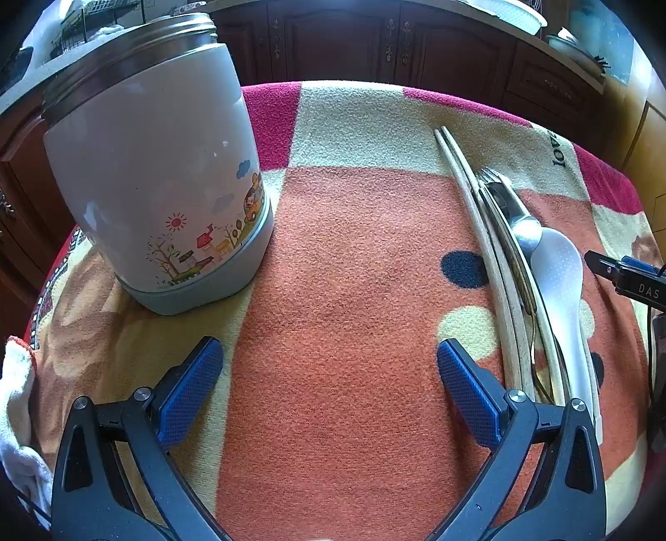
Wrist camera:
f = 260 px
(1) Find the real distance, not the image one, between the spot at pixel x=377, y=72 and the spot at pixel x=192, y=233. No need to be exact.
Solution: Approx. 870 mm.
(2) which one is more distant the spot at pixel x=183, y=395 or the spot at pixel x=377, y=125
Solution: The spot at pixel x=377, y=125.
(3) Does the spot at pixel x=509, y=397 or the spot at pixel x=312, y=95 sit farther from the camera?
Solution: The spot at pixel x=312, y=95.
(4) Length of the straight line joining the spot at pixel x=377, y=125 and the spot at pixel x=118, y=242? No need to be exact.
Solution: Approx. 202 mm.
